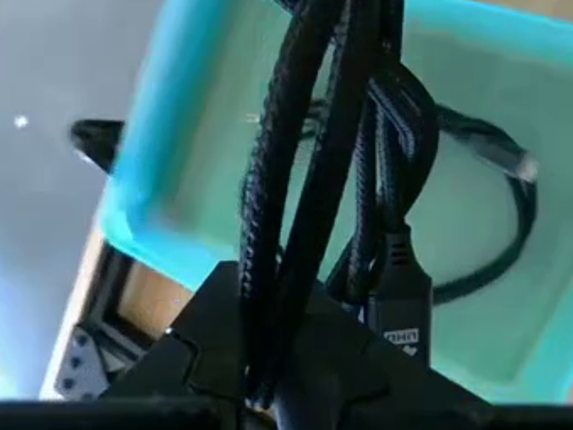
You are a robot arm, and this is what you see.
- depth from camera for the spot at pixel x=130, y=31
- Its depth is about 1.410 m.
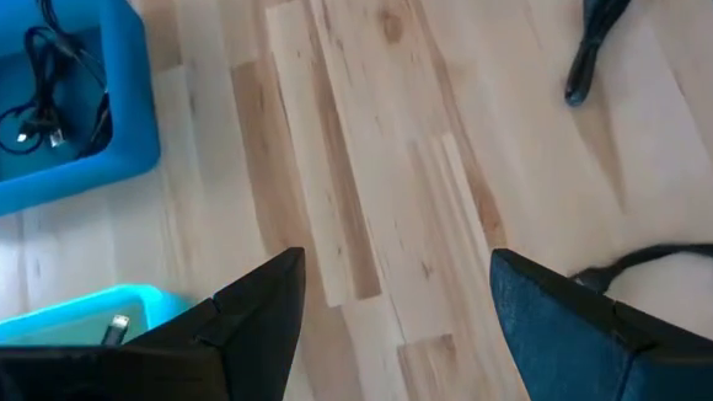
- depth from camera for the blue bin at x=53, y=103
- Its depth is about 0.383 m.
